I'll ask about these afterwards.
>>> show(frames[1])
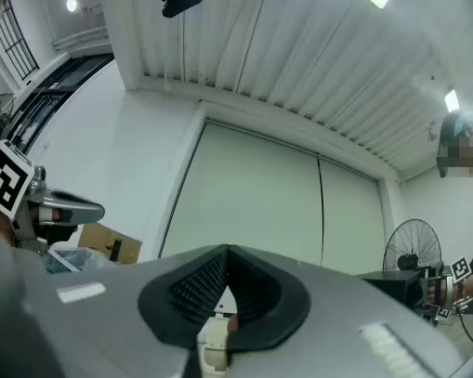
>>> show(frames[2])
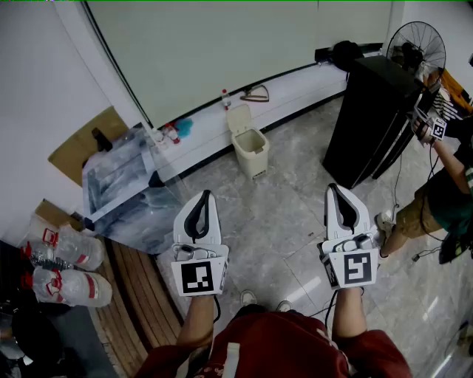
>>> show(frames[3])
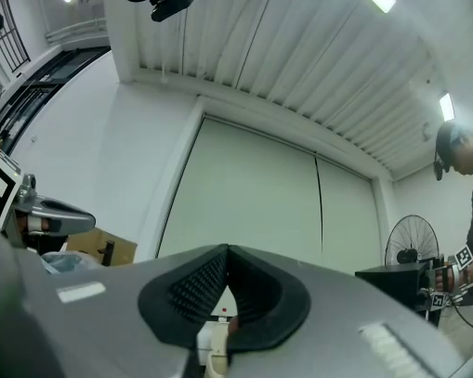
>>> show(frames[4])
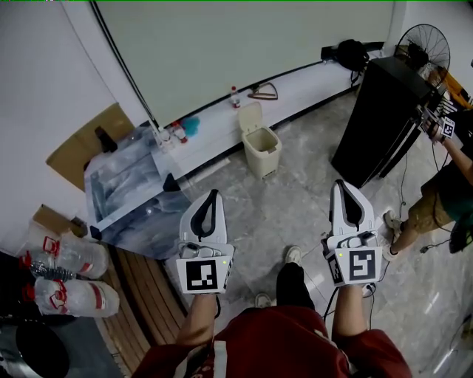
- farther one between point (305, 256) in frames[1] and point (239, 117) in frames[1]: Point (239, 117) in frames[1].
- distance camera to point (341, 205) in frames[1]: 5.8 ft.
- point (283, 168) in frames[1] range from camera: 5.6 ft.
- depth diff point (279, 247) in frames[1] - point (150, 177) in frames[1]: 0.9 ft.
